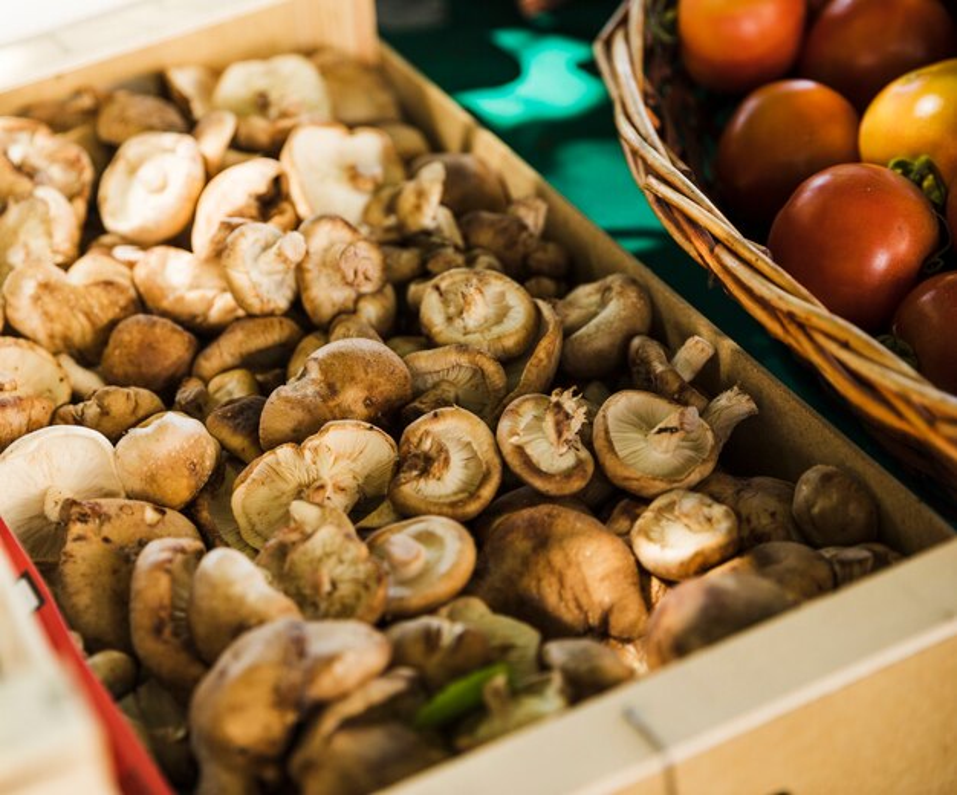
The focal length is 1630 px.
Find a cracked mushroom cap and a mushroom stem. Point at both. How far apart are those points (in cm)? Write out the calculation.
Cracked mushroom cap: pixel (561, 575), depth ~ 63.1 cm
Mushroom stem: pixel (728, 413), depth ~ 69.5 cm
Difference in the image plane ~ 9.7 cm
Depth difference = 69.5 - 63.1 = 6.4 cm
Straight-line distance = sqrt(difference in the image plane**2 + depth difference**2) = sqrt(9.7**2 + 6.4**2) = 11.6 cm
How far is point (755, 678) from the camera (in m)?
0.545
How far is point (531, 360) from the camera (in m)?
0.720
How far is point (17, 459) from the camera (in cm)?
68.3
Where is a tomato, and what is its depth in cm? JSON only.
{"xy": [855, 240], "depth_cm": 71.4}
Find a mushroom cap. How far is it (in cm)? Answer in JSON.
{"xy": [275, 691], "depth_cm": 54.8}
